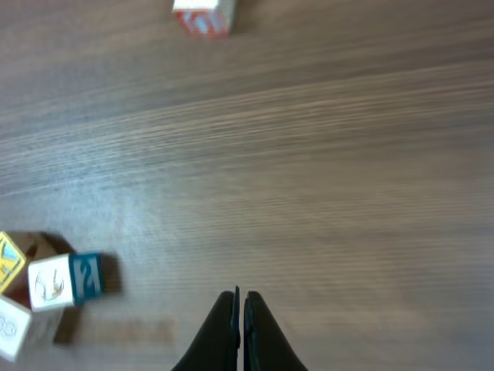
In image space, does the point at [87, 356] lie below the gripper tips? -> yes
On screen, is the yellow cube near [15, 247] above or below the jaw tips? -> above
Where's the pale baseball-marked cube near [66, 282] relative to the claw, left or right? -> left
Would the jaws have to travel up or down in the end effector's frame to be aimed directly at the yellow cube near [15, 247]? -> down
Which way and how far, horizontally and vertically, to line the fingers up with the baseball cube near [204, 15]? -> left by 2.4 centimetres and up by 8.1 centimetres
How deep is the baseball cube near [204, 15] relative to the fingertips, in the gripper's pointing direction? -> about 16.5 centimetres
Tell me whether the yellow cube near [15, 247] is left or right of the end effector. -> left
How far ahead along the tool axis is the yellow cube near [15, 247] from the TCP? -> about 10.3 centimetres
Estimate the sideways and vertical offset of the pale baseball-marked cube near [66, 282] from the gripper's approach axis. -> left by 10.6 centimetres and down by 6.6 centimetres
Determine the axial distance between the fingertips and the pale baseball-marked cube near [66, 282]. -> about 8.5 centimetres
